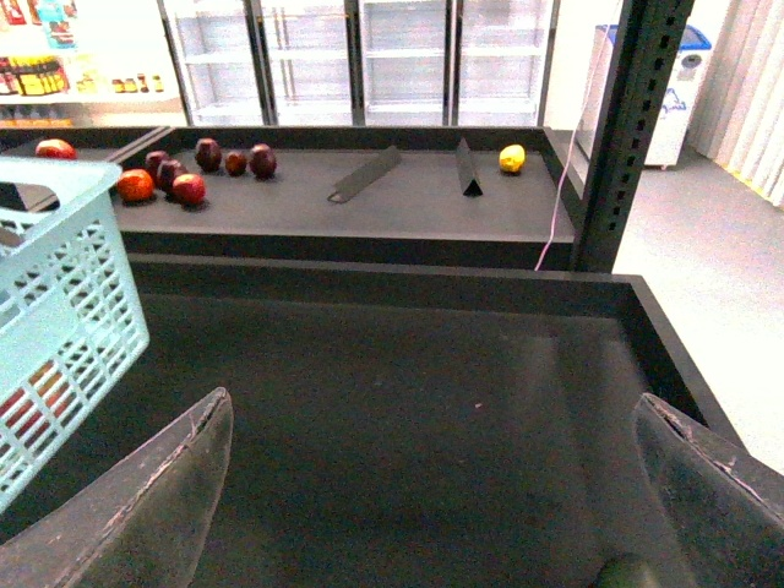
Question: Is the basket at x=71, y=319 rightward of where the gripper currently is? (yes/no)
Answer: no

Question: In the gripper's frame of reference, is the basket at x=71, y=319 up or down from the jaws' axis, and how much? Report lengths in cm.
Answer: The gripper should go 15.7 cm down.

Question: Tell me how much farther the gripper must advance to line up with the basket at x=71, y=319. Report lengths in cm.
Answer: The basket at x=71, y=319 is 28.1 cm ahead.

